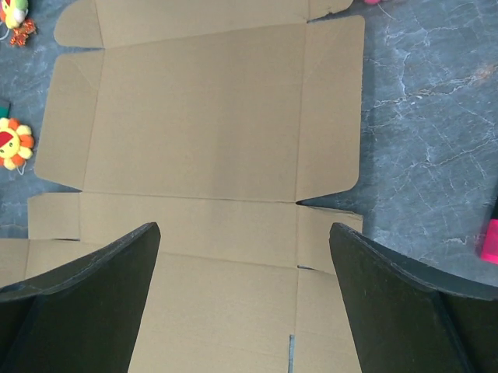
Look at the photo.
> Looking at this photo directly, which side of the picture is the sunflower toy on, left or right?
left
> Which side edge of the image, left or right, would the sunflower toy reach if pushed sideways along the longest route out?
right
